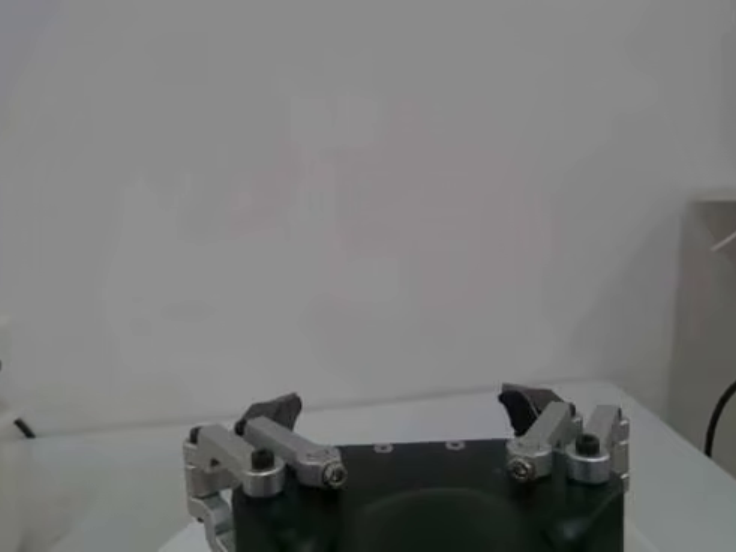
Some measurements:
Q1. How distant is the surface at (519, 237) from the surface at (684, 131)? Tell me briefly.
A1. Looks like 207mm.

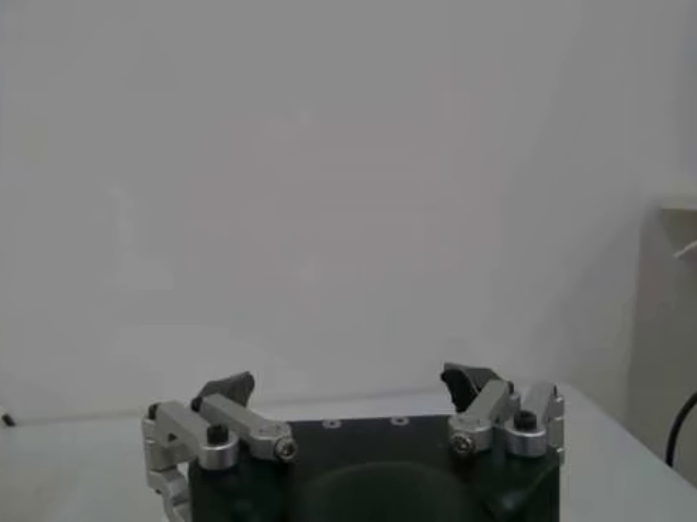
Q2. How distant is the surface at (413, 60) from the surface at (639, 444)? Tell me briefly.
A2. Looks like 445mm.

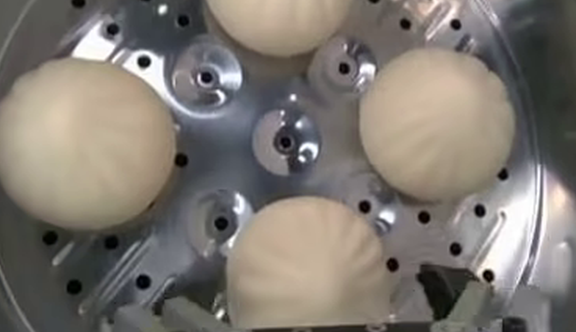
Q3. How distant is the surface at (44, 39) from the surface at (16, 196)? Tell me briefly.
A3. Looks like 78mm.

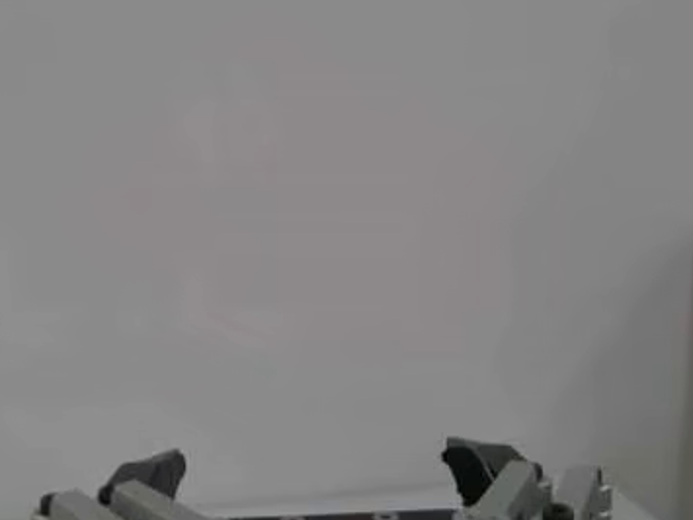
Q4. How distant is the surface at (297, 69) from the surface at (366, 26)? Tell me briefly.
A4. Looks like 64mm.

